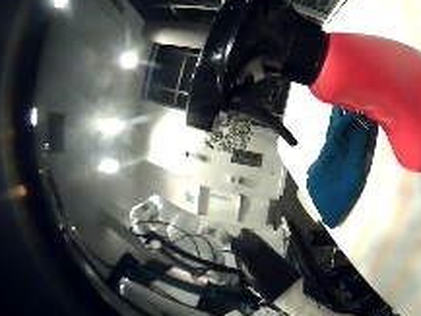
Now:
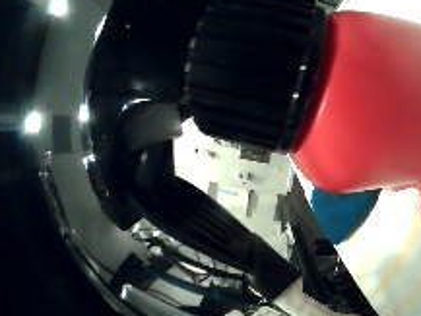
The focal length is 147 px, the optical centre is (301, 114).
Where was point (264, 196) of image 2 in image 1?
[256, 200]
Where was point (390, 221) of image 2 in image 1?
[379, 199]
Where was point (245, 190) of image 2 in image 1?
[237, 195]
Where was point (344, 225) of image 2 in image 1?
[338, 209]
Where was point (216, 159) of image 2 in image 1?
[207, 163]
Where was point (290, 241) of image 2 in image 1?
[286, 234]
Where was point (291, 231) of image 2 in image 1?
[287, 226]
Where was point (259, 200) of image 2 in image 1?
[251, 205]
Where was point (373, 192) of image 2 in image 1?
[362, 175]
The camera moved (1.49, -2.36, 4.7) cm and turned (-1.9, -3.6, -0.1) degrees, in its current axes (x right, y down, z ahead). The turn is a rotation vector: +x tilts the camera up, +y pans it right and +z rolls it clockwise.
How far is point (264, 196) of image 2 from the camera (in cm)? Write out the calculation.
Same point in image 1: (256, 200)
Lens distortion: too large to triangulate
Depth by eye ≈ 311.2 cm
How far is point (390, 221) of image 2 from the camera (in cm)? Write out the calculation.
Same point in image 1: (379, 199)
Lens distortion: too large to triangulate
Depth by eye ≈ 18.7 cm
